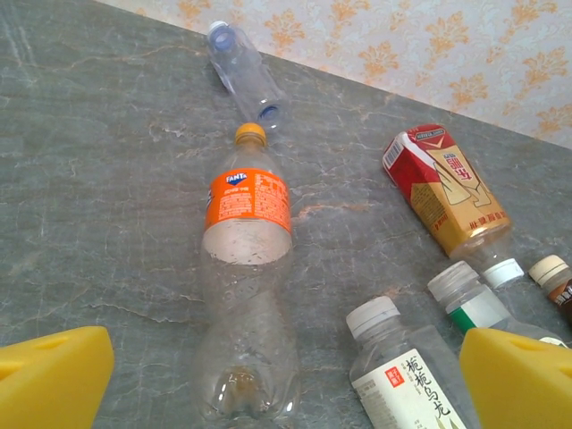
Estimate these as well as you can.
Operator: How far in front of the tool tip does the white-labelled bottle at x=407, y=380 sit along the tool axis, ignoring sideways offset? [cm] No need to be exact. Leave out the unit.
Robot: 9
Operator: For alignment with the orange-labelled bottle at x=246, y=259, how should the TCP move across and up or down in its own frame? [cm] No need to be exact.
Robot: 3 to the left / 6 down
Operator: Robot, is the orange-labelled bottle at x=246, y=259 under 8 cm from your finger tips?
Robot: Nope.
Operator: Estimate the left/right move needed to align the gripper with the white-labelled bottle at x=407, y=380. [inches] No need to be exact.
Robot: 3 to the right
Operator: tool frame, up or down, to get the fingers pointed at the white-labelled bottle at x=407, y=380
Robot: down
